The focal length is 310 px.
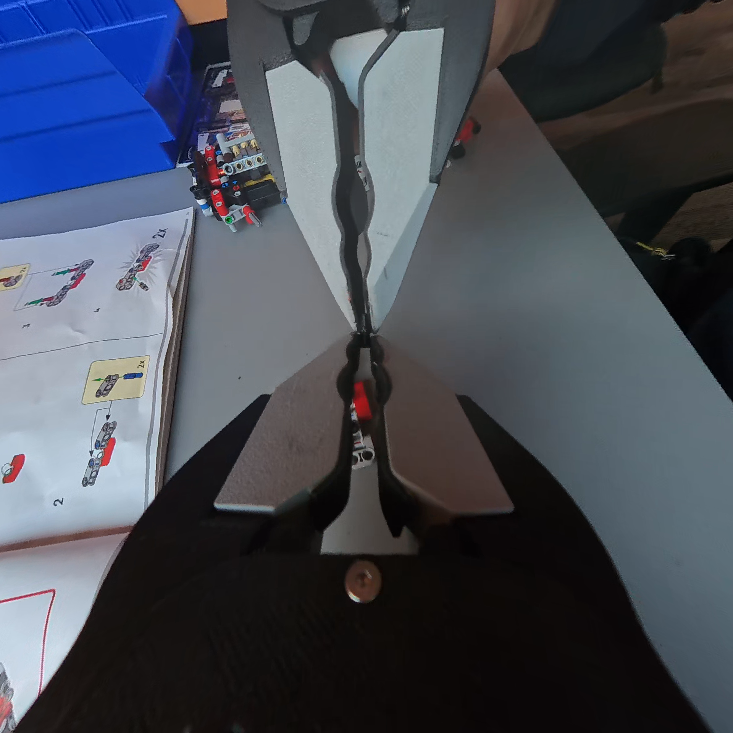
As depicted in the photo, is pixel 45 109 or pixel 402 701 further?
pixel 45 109

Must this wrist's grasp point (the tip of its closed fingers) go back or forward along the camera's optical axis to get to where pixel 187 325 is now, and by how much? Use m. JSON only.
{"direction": "forward", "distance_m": 0.069}

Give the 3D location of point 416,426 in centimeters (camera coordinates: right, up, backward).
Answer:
(1.4, -1.6, -8.4)

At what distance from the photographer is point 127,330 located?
0.213 meters

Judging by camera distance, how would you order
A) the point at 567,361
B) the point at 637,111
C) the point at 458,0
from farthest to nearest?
1. the point at 637,111
2. the point at 567,361
3. the point at 458,0

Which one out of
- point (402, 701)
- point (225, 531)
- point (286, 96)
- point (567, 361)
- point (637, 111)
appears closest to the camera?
point (402, 701)

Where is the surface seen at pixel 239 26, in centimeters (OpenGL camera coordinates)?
(-4.4, 11.9, -10.7)

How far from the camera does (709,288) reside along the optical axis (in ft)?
0.810

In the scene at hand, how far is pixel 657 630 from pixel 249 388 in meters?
0.229

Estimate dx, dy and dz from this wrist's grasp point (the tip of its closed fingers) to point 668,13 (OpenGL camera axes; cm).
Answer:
(18.7, 20.3, -3.8)

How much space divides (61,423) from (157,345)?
0.069m

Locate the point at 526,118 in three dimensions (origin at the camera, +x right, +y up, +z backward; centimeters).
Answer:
(14.6, 22.5, -28.0)

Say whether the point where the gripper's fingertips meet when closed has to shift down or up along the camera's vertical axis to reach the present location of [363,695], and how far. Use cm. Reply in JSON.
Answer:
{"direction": "down", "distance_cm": 5.7}

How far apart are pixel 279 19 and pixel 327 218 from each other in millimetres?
62

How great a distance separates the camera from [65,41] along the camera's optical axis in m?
0.208

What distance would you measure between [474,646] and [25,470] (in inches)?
9.98

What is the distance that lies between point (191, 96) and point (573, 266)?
0.450m

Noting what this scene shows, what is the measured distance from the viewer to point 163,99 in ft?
0.901

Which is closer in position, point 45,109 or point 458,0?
point 458,0

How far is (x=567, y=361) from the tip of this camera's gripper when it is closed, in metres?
0.123

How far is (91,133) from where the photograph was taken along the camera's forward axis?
0.262 meters

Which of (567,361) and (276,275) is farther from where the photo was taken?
(276,275)

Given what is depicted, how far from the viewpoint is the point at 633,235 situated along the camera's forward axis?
37.7 centimetres

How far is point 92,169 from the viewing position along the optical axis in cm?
29.0

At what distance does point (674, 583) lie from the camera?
135mm

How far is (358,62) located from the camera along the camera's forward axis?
11.5 centimetres

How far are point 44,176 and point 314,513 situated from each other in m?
0.421
